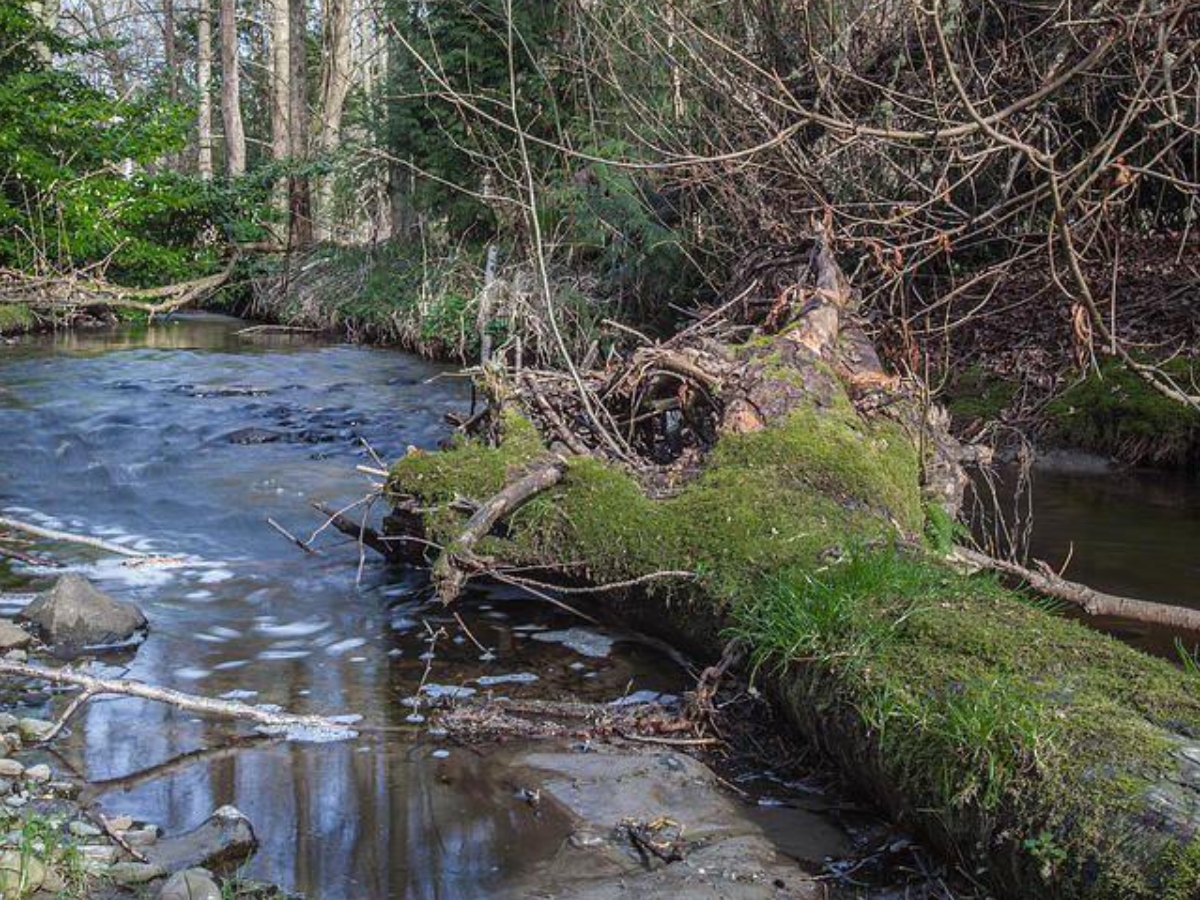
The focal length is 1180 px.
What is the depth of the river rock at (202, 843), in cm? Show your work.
Endpoints: (152, 864), (246, 816)
True size ≈ 31.2 cm
Size in the image = sqrt((246 - 152)^2 + (864 - 816)^2) = 106 px
Depth = focal length * true size / size in the image = 1180 * 31.2 / 106 = 347.3 cm
